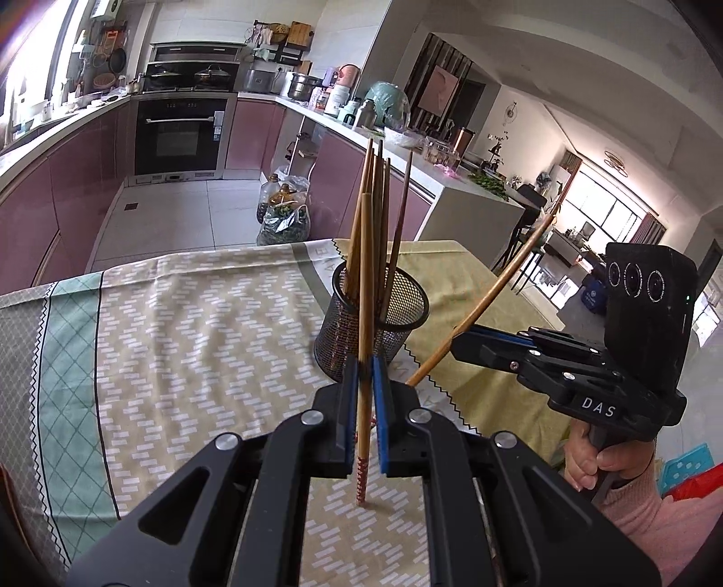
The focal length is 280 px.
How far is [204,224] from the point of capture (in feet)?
5.155

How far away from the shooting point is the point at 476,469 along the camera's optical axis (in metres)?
0.065

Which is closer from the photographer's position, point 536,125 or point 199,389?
point 199,389

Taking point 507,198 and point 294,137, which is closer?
point 507,198

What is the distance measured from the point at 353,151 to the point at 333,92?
0.856 m

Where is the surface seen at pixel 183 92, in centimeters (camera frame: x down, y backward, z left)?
(-151.8, -135.9, 137.1)

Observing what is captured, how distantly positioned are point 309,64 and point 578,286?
16.188 ft

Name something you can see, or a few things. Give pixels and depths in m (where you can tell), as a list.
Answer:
- black mesh cup (375,323)
- patterned cloth (204,325): 0.257 m
- white counter (475,212): 0.890 m

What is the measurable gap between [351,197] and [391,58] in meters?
1.244

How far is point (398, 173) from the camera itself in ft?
2.871

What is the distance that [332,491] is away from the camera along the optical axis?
184 mm

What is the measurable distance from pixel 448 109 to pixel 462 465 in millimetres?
4419

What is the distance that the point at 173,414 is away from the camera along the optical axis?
17.9 cm

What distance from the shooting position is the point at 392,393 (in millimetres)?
96

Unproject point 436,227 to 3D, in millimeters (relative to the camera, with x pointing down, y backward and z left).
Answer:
(-203, -841, -230)

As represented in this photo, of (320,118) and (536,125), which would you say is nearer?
(320,118)

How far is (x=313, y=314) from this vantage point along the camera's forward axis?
0.327 meters

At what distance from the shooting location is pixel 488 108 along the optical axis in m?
3.524
